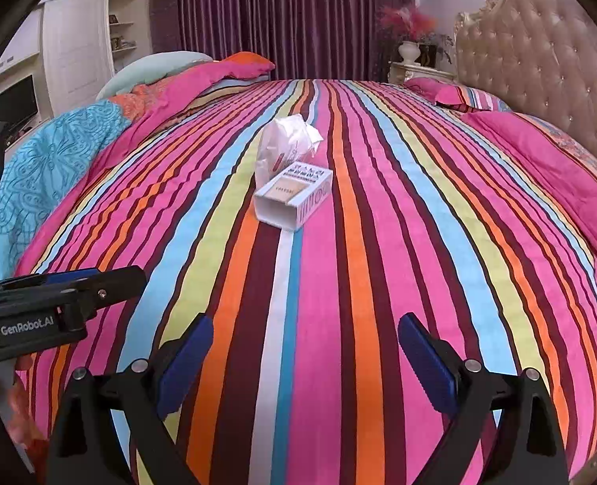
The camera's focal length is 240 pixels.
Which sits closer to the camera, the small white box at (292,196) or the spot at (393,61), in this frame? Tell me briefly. That would be the small white box at (292,196).
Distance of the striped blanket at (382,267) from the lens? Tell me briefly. 7.4 in.
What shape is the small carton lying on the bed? A rectangular box
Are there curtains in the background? Yes, dark purple curtains hang in the background.
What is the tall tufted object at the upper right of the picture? It is a padded headboard.
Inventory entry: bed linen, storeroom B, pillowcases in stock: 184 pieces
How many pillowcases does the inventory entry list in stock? 184 pieces
